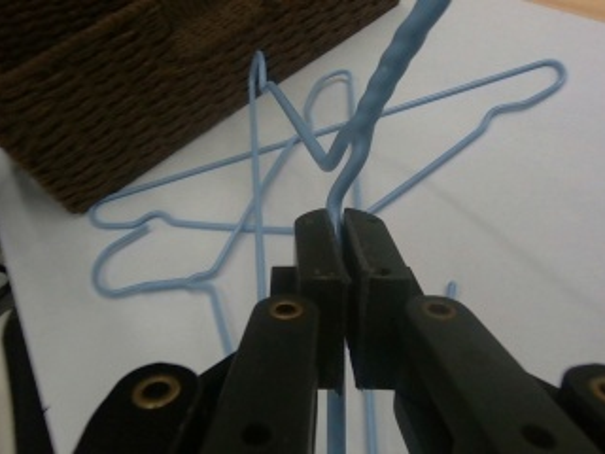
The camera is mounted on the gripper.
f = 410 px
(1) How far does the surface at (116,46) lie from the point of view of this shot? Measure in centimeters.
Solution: 28.6 centimeters
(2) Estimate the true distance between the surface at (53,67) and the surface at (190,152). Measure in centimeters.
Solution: 11.9 centimeters
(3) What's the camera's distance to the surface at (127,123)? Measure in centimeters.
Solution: 32.4 centimeters
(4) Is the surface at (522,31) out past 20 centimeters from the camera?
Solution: Yes
